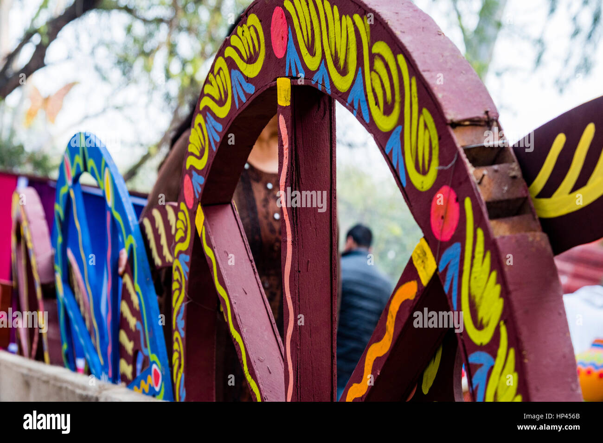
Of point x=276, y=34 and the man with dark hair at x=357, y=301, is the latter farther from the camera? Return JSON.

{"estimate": true}

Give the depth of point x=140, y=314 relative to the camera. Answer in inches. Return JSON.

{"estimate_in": 104.0}

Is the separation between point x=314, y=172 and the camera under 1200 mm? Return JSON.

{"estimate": false}

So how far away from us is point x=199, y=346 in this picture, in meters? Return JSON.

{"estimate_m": 2.457}

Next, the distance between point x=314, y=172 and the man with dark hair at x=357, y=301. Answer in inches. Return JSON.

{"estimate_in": 84.2}

